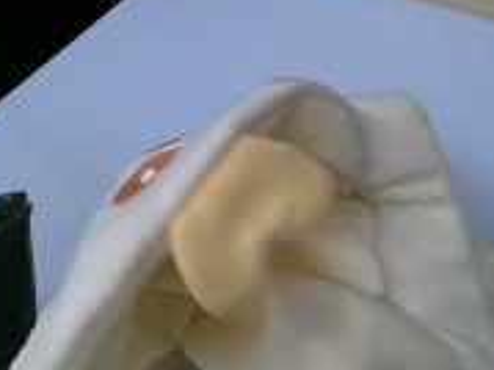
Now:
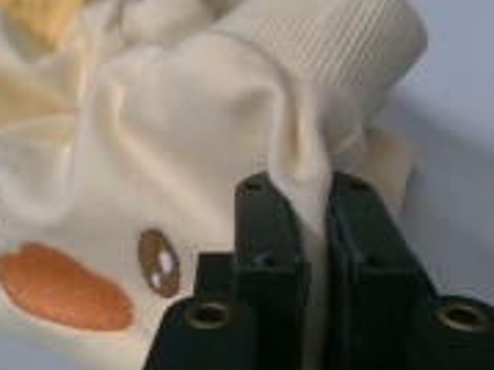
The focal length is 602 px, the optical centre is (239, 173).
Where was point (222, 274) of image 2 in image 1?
on the gripper
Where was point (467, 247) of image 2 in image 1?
out of view
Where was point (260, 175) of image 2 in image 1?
out of view
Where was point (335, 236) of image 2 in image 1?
on the gripper
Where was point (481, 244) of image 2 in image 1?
out of view
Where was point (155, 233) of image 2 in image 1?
out of view
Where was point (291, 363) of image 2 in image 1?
on the gripper
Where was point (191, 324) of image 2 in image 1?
on the gripper
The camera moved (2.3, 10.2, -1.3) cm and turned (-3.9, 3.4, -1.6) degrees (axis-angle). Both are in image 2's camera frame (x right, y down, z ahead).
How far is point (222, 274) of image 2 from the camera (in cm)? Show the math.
Same point in image 1: it moves with the camera, so can't triangulate
Depth by eye ~ 8.6 cm
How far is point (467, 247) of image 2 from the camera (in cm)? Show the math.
Same point in image 1: out of view, so can't triangulate
Depth by eye ~ 19.0 cm
